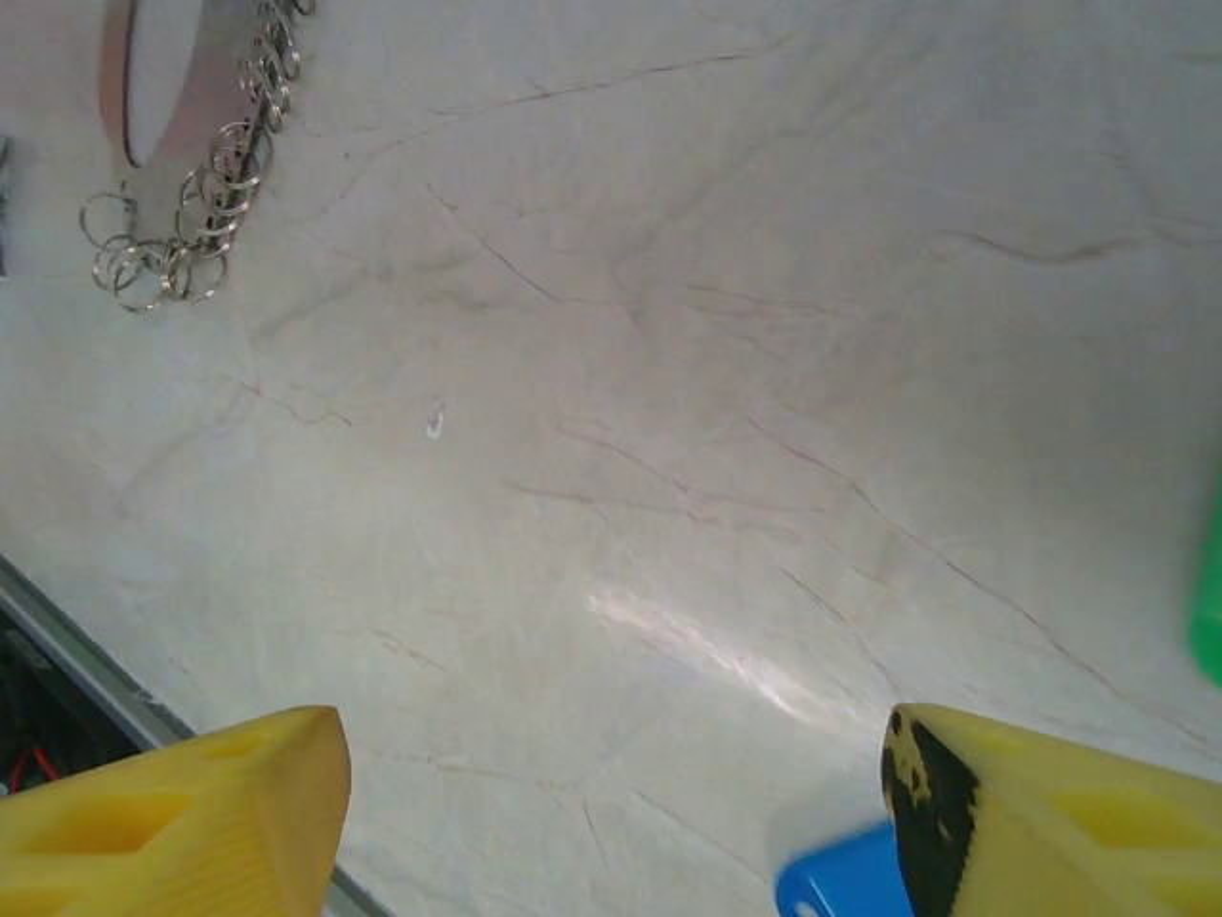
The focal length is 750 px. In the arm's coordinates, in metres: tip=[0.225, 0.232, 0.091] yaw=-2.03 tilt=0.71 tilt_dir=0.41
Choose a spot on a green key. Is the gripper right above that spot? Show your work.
Green key: at (1207, 612)
Where the gripper would land: (814, 619)
Gap right in the picture ≈ 0.064 m
Gap up in the picture ≈ 0.010 m
Picture right, in the arm's axes = (cos(yaw), sin(yaw)) = (cos(-2.03), sin(-2.03)) = (-0.443, -0.896)
Picture up, in the arm's axes = (-sin(yaw), cos(yaw)) = (0.896, -0.443)
Move = gap right × picture right + gap up × picture up = 0.064 × (-0.443, -0.896) + 0.010 × (0.896, -0.443) = (-0.019, -0.062) m
New position = tip + move = (0.225, 0.232) + (-0.019, -0.062) = (0.206, 0.170) m
Distance to move = √((-0.019)² + (-0.062)²) = 0.065 m
Lined up (within 0.02 m)? 0.065 ≥ 0.02, so no
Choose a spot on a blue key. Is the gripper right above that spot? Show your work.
Blue key: at (841, 889)
Where the gripper would land: (814, 619)
Gap right in the picture ≈ 0.006 m
Gap up in the picture ≈ -0.056 m
Picture right, in the arm's axes = (cos(yaw), sin(yaw)) = (cos(-2.03), sin(-2.03)) = (-0.443, -0.896)
Picture up, in the arm's axes = (-sin(yaw), cos(yaw)) = (0.896, -0.443)
Move = gap right × picture right + gap up × picture up = 0.006 × (-0.443, -0.896) + (-0.056) × (0.896, -0.443) = (-0.053, 0.019) m
New position = tip + move = (0.225, 0.232) + (-0.053, 0.019) = (0.172, 0.251) m
Distance to move = √((-0.053)² + 0.019²) = 0.056 m
Lined up (within 0.02 m)? 0.056 ≥ 0.02, so no
